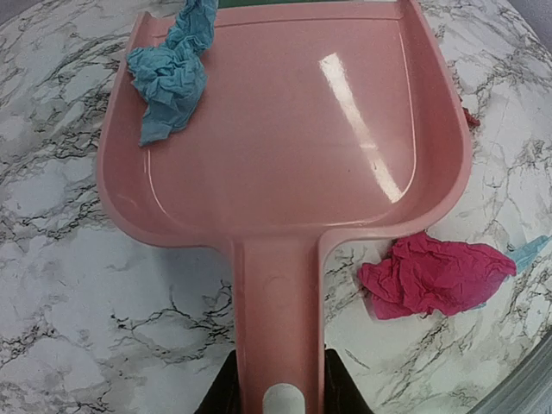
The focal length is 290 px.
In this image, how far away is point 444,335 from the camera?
216 millimetres

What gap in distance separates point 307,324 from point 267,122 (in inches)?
3.22

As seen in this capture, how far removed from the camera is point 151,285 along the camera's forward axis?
7.90 inches

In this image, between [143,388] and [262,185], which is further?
[143,388]

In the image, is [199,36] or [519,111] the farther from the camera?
[519,111]

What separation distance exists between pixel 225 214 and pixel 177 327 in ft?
0.42

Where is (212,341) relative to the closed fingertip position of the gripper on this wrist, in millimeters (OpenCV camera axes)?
(-52, 41, 104)

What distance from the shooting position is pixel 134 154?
0.370ft

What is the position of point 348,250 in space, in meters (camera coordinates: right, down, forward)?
(0.053, 0.030, 0.224)

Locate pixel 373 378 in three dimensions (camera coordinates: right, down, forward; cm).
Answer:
(7.5, 13.4, 20.2)

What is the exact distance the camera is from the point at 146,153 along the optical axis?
118mm

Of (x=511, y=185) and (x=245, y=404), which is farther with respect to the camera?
(x=511, y=185)

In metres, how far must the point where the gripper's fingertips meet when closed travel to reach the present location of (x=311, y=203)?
0.06

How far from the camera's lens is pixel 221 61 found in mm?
124

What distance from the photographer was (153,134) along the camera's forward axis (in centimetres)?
11.3

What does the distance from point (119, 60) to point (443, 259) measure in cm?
35.7

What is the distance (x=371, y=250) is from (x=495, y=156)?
0.20 meters

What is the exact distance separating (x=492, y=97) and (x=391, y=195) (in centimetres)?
33.6

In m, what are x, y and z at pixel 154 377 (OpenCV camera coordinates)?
(-0.097, 0.126, 0.184)

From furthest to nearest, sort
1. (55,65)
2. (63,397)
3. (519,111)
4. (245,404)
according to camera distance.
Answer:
(519,111), (55,65), (63,397), (245,404)

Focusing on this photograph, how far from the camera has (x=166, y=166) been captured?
0.12m

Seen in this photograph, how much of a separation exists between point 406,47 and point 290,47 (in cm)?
5.6

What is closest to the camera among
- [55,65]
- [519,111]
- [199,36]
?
[199,36]

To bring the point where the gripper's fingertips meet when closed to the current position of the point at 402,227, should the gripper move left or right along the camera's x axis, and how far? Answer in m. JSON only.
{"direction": "right", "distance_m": 0.034}

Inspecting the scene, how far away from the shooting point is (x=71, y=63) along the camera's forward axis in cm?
23.8

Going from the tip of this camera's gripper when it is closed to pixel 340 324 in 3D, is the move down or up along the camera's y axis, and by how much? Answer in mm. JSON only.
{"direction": "down", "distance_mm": 33}

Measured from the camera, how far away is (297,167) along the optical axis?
0.12m
